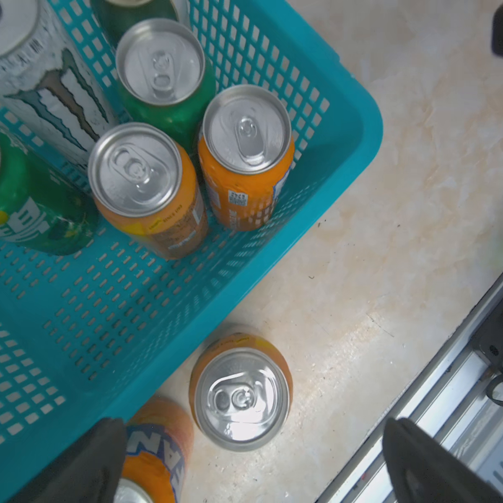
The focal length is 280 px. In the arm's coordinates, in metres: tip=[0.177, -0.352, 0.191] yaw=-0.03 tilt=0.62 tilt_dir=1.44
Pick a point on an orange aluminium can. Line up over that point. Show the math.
Orange aluminium can: at (240, 386)
Where the gripper would land: (236, 378)
Offset right in the picture ≈ 0.003 m
Offset up in the picture ≈ -0.004 m
Picture right, in the arm's axes = (cos(yaw), sin(yaw)) = (cos(-0.03), sin(-0.03)) = (1.000, -0.030)
Picture up, in the arm's axes = (-sin(yaw), cos(yaw)) = (0.030, 1.000)
Move = offset right × picture right + offset up × picture up = 0.003 × (1.000, -0.030) + (-0.004) × (0.030, 1.000) = (0.003, -0.004) m
New position = tip + move = (0.177, -0.352) + (0.003, -0.004) = (0.180, -0.356) m
Length of the move = √(0.003² + (-0.004)²) = 0.005 m
Lined up before the move (within 0.02 m)? 0.005 < 0.02, so yes
